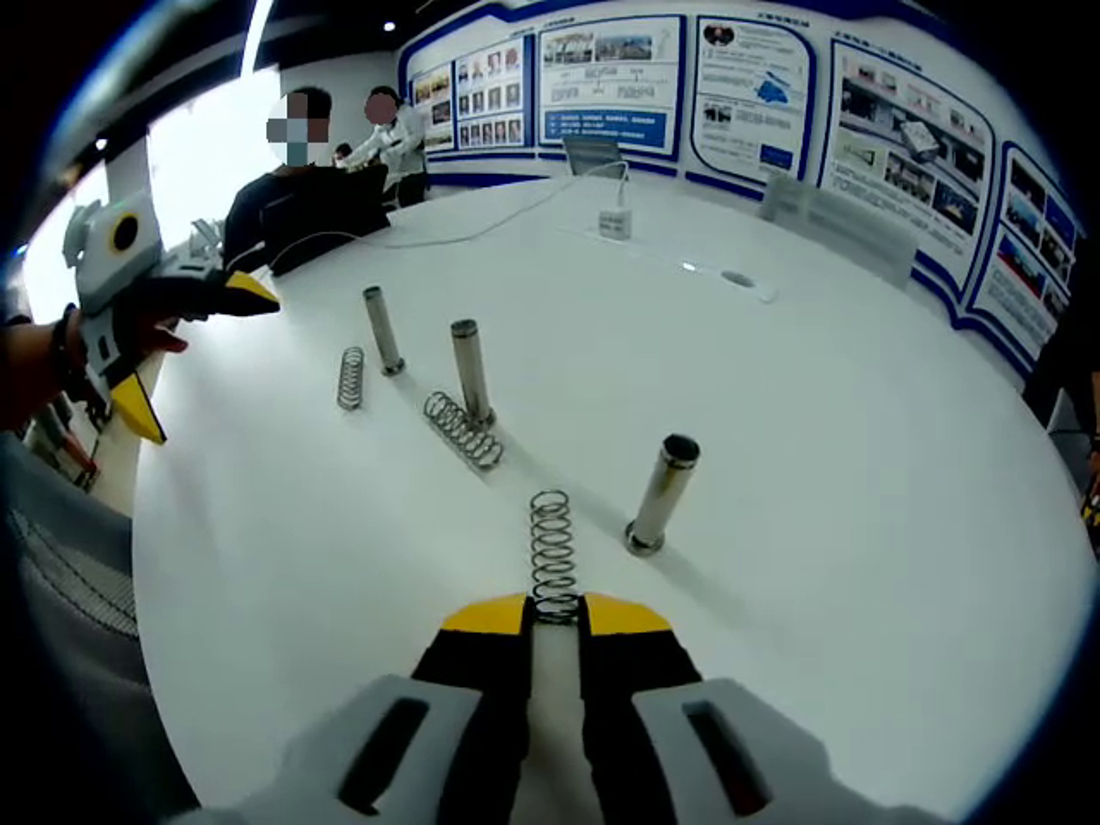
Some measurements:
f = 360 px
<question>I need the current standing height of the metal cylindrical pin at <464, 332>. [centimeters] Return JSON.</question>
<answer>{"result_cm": 5.8}</answer>
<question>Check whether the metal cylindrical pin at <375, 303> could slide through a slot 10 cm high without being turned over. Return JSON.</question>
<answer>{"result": true}</answer>
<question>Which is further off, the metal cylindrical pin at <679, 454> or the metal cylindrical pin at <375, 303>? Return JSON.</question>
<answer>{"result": "metal cylindrical pin at <375, 303>"}</answer>
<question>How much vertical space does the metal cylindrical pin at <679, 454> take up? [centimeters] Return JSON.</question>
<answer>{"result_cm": 5.9}</answer>
